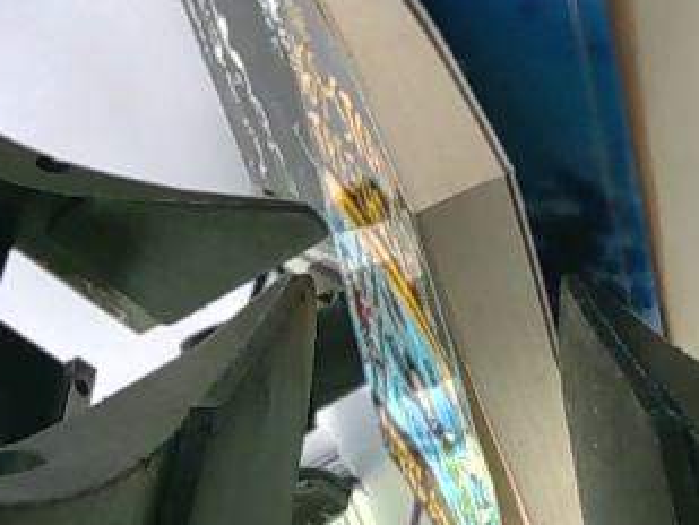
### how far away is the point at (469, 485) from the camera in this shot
About 19.9cm.

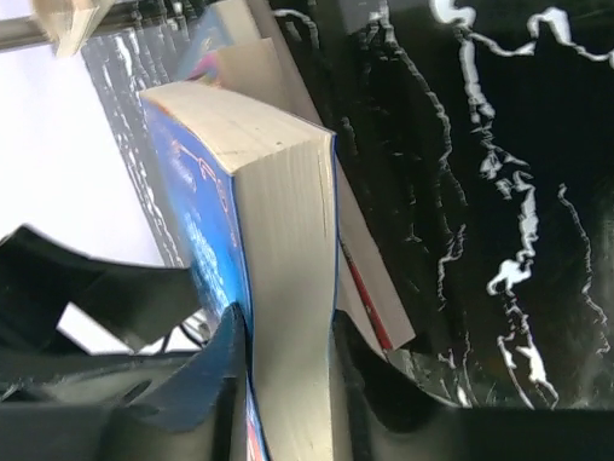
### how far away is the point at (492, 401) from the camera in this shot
About 21.2cm.

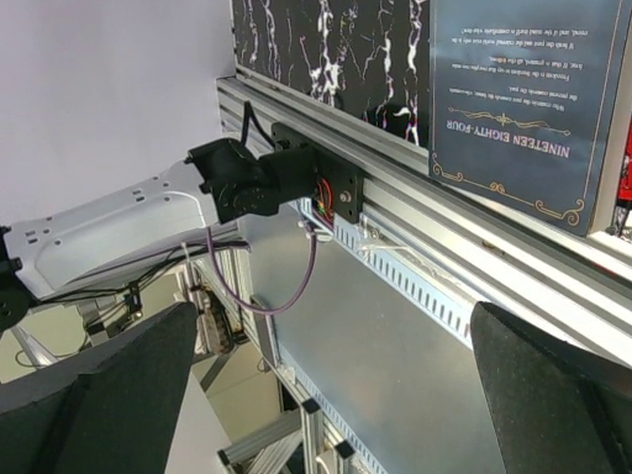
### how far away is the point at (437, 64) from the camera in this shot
About 34.7cm.

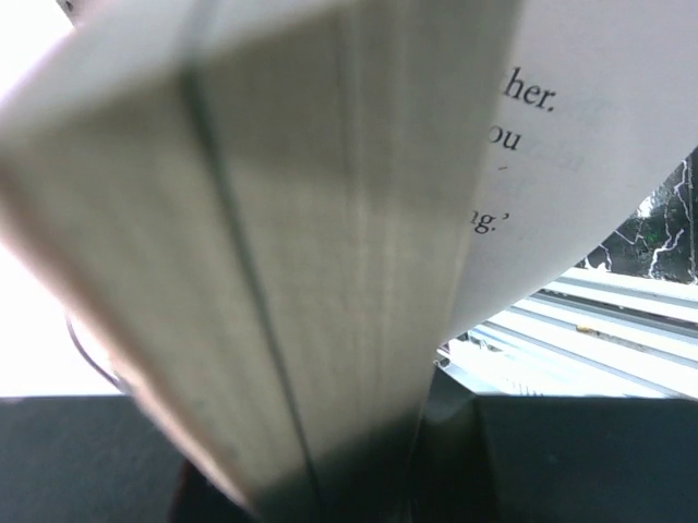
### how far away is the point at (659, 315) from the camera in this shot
About 30.6cm.

